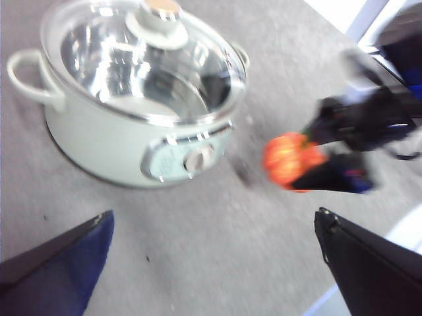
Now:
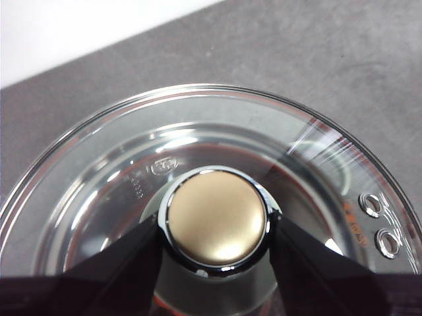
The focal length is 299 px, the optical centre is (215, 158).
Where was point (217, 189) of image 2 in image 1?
out of view
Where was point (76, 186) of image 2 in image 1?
out of view
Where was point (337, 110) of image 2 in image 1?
[259, 72]
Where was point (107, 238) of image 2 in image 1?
out of view
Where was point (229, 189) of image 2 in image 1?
out of view
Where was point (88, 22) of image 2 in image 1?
out of view
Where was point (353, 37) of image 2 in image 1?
[283, 39]
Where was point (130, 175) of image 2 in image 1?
out of view
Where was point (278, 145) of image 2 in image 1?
out of view
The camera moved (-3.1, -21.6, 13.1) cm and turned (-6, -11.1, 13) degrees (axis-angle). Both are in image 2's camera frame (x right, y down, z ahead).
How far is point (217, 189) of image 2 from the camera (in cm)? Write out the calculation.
Same point in image 1: out of view, so can't triangulate
Depth by eye ≈ 11.3 cm
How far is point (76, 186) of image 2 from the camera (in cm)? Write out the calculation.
Same point in image 1: out of view, so can't triangulate
Depth by eye ≈ 17.2 cm
